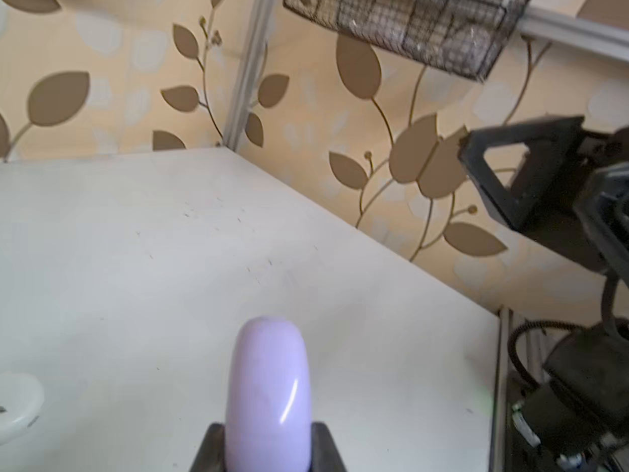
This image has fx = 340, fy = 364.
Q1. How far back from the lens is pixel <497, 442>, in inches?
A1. It's roughly 15.3 inches from the lens.

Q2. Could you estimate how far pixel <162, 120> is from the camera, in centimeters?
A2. Maybe 68.4 centimeters.

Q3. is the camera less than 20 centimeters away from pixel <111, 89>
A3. No.

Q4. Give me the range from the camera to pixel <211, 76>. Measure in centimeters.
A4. 74.6 centimeters.

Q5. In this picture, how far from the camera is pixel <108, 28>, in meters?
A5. Maybe 0.515 meters.

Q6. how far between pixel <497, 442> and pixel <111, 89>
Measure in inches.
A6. Around 29.0 inches, point to point.

